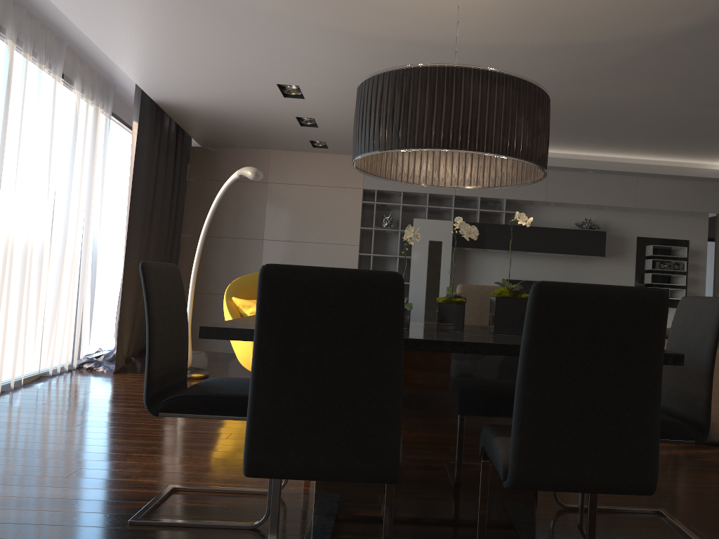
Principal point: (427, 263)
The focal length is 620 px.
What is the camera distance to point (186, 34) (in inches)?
161

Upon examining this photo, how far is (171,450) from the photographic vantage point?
3229 mm

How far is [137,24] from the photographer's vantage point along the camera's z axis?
395 cm

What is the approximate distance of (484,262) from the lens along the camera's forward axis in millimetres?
7997

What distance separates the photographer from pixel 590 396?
1636 mm

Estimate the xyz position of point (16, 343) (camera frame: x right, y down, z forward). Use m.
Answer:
(-2.96, 0.58, 4.46)

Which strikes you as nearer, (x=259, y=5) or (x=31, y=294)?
(x=259, y=5)

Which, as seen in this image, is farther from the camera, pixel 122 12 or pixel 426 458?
pixel 122 12

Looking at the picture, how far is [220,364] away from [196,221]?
6.71ft

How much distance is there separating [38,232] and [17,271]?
0.39 m

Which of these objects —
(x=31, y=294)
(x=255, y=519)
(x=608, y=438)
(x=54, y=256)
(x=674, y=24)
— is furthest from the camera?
(x=54, y=256)

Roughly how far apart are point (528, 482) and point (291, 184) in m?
6.39

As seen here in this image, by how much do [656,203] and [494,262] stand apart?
7.06ft

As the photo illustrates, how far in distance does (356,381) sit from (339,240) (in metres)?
6.01

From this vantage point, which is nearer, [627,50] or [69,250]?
[627,50]

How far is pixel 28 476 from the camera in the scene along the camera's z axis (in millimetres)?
2689

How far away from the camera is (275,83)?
4.99 metres

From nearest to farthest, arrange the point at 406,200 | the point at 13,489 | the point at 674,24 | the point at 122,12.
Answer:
the point at 13,489, the point at 674,24, the point at 122,12, the point at 406,200

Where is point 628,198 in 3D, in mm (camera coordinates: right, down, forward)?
(2515, -816, 7741)

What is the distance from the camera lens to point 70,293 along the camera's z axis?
17.7 ft

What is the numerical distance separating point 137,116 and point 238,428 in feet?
11.0

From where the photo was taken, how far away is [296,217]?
751cm

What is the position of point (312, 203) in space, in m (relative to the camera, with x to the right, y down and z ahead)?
(-1.40, -0.73, 7.52)
